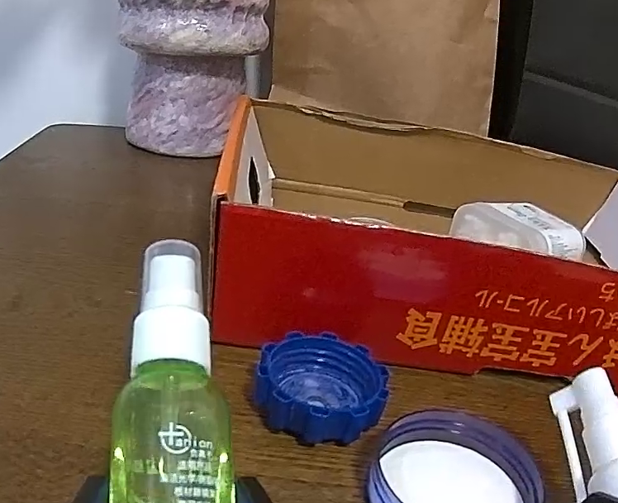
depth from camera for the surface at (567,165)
48.2 cm
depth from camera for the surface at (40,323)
27.4 cm
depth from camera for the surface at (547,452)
25.1 cm
